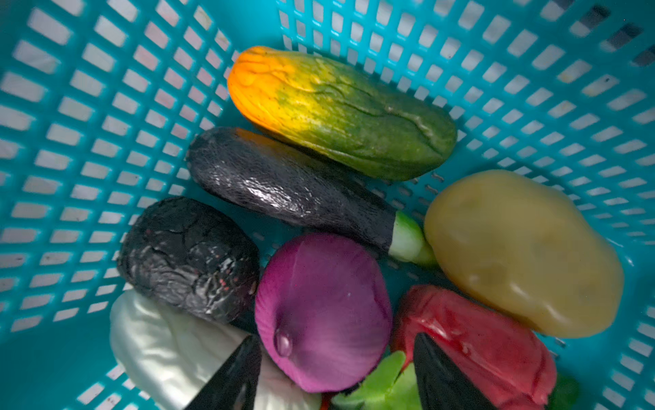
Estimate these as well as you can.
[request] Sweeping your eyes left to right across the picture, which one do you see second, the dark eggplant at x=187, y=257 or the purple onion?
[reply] the purple onion
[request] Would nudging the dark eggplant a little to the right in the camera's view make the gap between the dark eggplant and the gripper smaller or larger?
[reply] smaller
